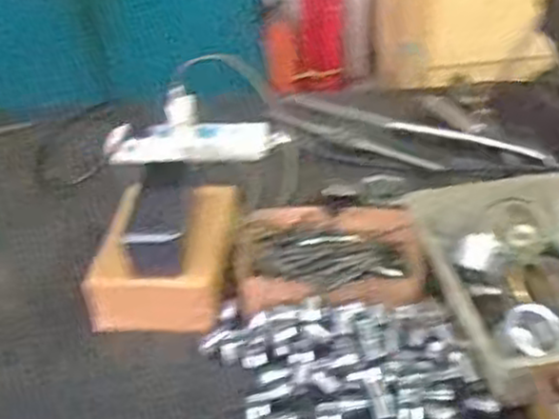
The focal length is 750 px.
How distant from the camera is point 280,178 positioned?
0.927 m

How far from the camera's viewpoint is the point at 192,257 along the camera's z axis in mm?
714

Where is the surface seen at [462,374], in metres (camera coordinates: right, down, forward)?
(0.153, 0.138, 0.638)

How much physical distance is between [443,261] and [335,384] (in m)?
0.146

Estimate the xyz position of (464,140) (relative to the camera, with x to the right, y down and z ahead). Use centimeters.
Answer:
(23.4, -8.8, 96.7)

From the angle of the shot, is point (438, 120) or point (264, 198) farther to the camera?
point (438, 120)

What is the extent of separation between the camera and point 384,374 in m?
0.632

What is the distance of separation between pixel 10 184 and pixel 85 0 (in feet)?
5.244

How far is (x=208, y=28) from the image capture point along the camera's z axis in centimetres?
247.2

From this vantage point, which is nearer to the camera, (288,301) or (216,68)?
(288,301)

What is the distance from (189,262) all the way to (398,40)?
6.163 ft

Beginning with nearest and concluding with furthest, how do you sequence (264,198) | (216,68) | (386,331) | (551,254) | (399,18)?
(386,331) → (551,254) → (264,198) → (216,68) → (399,18)

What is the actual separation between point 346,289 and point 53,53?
201.1 cm

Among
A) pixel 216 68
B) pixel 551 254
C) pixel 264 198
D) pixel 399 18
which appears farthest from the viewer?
pixel 399 18

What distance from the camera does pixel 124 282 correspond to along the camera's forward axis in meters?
0.685

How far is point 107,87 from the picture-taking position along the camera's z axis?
2478 mm

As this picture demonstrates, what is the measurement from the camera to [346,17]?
243.2 cm

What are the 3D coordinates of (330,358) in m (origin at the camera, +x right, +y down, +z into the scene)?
(0.044, 0.129, 0.652)

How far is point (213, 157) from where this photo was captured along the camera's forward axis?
983 millimetres

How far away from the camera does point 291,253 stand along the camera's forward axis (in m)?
0.731

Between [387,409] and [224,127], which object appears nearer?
[387,409]

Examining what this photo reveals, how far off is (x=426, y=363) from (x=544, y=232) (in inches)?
8.23

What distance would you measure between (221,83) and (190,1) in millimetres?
1562
